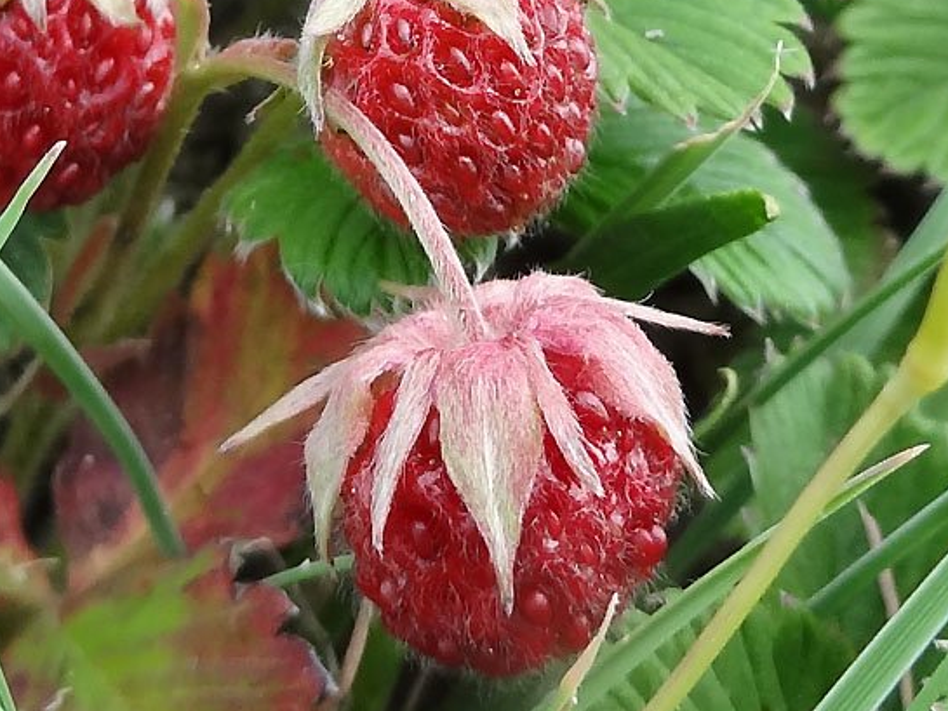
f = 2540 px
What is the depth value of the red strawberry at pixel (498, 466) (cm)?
8.8 centimeters
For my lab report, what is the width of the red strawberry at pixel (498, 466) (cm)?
1.3 centimeters
